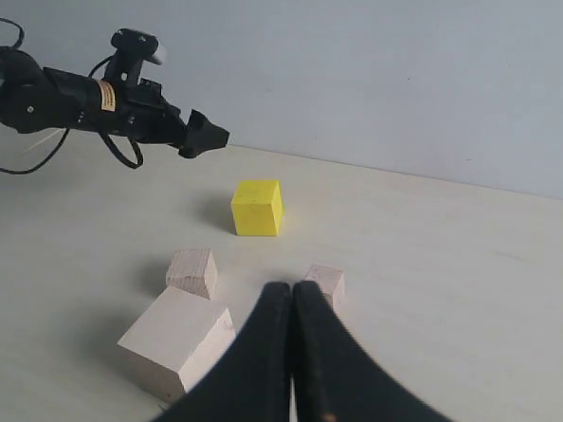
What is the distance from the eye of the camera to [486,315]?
53.3 cm

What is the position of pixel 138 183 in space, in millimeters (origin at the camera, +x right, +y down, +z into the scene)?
(-249, -48, 819)

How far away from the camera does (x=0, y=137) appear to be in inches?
39.73

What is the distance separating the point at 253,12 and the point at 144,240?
37.6cm

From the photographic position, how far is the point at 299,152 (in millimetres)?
820

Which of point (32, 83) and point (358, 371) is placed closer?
point (358, 371)

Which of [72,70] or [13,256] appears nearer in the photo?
[13,256]

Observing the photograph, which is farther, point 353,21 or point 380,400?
point 353,21

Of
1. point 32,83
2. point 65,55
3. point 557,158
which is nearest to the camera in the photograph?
point 32,83

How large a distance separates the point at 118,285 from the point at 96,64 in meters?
0.491

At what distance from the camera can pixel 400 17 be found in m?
0.598

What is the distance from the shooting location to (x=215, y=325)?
1.521 feet

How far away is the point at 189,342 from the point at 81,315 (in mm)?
225

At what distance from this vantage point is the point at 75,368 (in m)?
0.544

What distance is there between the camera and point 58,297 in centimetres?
63.3

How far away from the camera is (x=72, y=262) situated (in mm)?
682

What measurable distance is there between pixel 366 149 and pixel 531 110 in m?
0.243

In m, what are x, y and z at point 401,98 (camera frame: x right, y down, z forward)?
(0.174, -0.164, 0.670)

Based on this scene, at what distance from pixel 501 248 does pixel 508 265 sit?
2.8cm

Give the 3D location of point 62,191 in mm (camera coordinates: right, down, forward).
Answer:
(-383, -35, 826)

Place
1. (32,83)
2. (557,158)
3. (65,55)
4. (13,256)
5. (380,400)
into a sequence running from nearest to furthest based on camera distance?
(380,400), (32,83), (557,158), (13,256), (65,55)

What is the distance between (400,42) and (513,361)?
409 millimetres

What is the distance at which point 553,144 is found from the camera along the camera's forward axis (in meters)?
0.618
